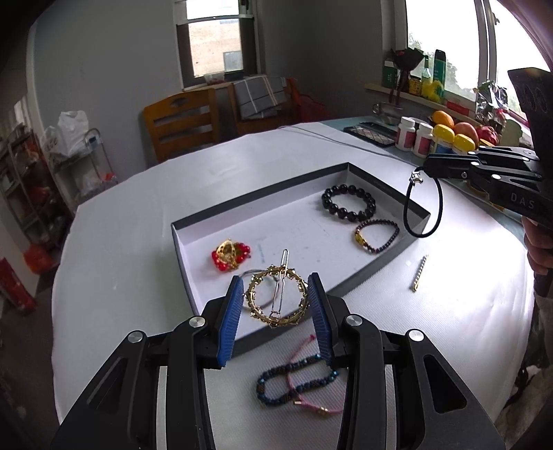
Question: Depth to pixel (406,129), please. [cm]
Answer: 44.7 centimeters

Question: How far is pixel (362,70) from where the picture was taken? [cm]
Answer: 86.4 centimeters

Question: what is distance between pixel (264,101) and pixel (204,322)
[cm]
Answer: 124.1 centimeters

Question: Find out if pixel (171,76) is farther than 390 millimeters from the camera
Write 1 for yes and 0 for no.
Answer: 1

